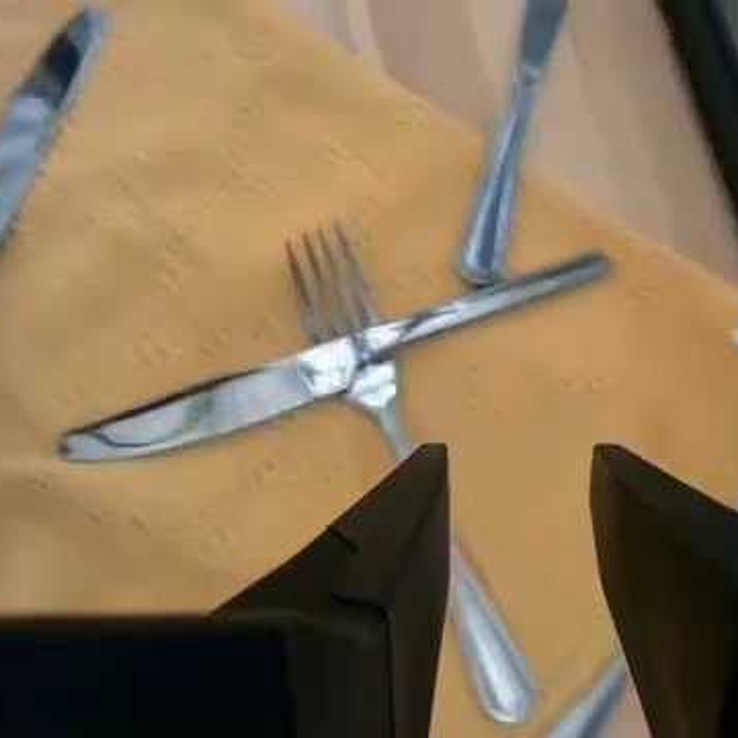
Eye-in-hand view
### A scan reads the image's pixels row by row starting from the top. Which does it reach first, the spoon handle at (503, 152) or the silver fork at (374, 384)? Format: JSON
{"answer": "the spoon handle"}

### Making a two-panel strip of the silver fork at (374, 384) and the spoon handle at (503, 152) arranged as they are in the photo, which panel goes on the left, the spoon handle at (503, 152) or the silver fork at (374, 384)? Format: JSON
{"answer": "the silver fork"}

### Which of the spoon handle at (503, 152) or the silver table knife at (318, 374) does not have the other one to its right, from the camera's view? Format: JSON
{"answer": "the spoon handle"}

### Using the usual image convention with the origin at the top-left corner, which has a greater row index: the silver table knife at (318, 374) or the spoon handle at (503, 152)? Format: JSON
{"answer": "the silver table knife"}

